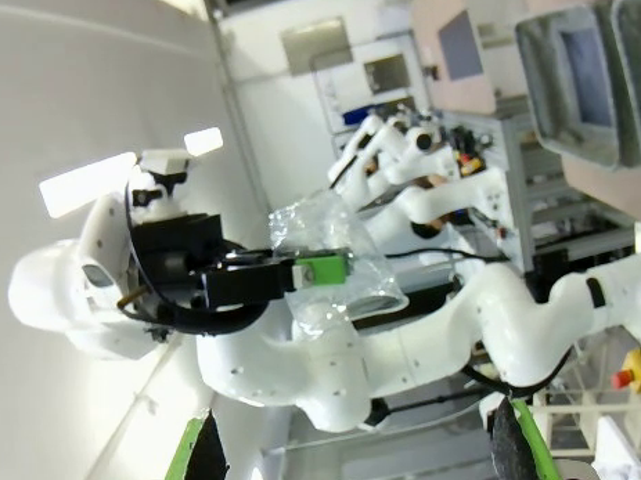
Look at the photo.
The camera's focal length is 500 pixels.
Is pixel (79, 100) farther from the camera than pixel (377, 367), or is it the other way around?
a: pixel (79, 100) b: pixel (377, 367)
a

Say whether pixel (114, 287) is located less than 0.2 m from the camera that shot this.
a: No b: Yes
a

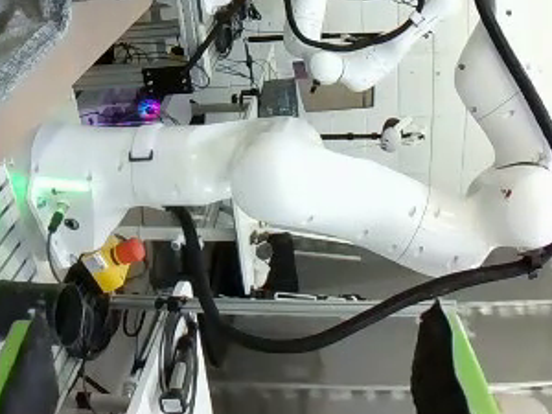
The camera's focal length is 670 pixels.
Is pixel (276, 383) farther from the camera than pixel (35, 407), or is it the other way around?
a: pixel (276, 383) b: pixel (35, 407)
a

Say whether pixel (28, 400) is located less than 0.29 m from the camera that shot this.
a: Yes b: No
a

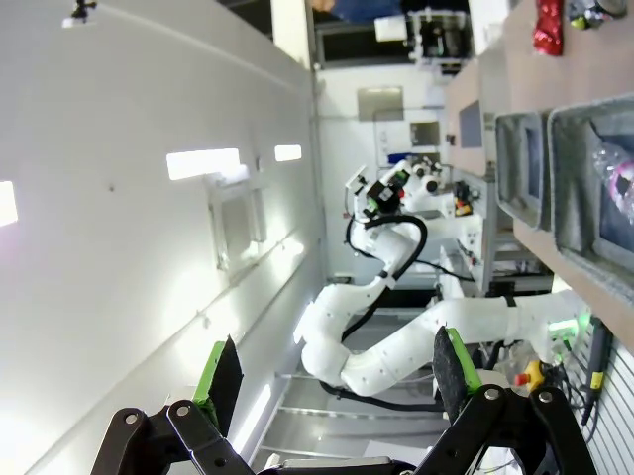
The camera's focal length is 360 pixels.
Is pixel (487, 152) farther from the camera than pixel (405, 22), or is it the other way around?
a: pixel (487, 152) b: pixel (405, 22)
b

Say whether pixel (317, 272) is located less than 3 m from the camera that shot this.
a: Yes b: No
b

